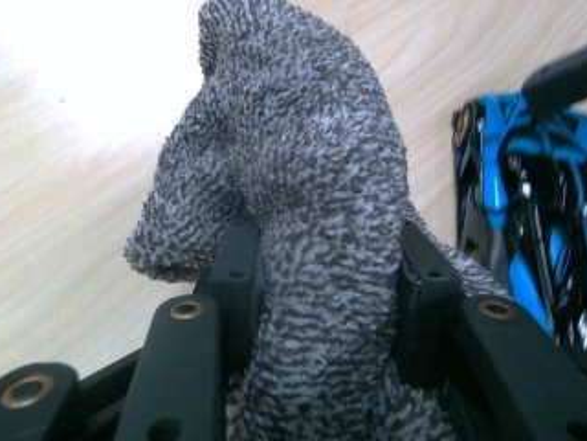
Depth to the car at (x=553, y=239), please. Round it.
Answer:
The range from the camera to the car at (x=553, y=239) is 6in.
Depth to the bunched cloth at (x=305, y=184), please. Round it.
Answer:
The range from the camera to the bunched cloth at (x=305, y=184) is 3in.
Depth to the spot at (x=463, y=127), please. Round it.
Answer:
The range from the camera to the spot at (x=463, y=127) is 8in.
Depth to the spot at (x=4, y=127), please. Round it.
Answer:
The range from the camera to the spot at (x=4, y=127) is 8in.
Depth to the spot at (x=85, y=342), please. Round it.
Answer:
The range from the camera to the spot at (x=85, y=342) is 6in.
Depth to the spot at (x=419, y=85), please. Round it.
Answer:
The range from the camera to the spot at (x=419, y=85) is 9in.
